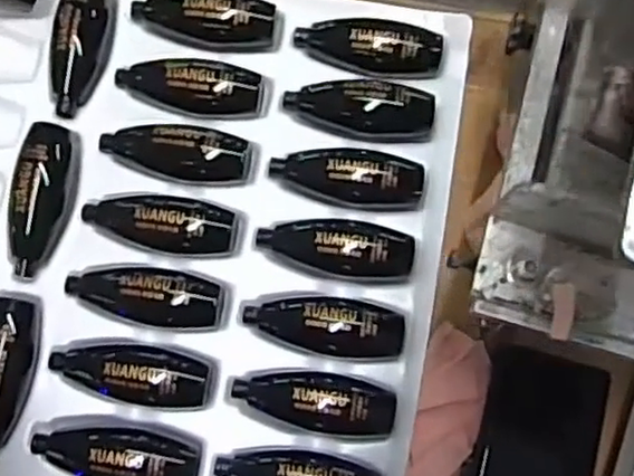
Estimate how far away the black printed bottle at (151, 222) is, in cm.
47.3
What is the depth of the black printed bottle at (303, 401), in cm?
45.3
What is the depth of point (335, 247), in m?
0.46
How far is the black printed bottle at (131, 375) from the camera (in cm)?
45.5
